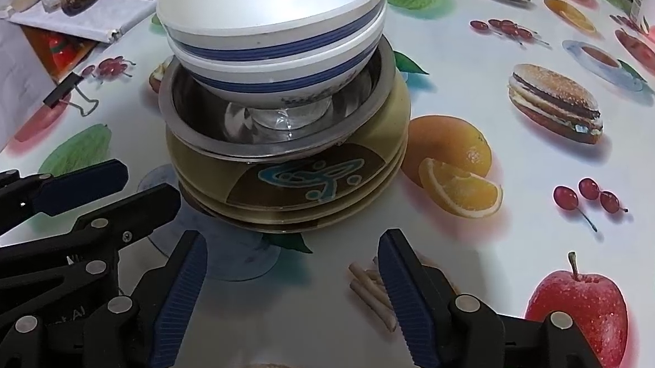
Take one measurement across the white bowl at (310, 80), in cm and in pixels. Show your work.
Actual size: about 7.9 cm
Edge pixels: (195, 78), (371, 55)
Size in the image = sqrt((371 - 195)^2 + (78 - 55)^2) = 177 px
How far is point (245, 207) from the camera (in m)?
0.161
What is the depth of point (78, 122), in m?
0.275
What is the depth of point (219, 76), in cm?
13.6
